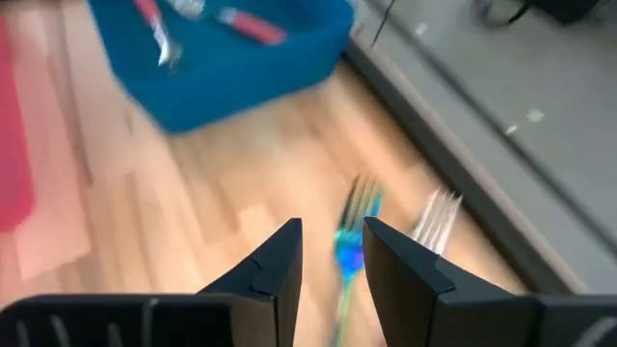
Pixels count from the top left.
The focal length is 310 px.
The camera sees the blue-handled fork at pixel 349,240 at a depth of 22.0 cm.
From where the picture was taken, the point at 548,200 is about 120.8 cm away.
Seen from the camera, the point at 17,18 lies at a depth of 30.7 cm.
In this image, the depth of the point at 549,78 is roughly 153.0 cm.
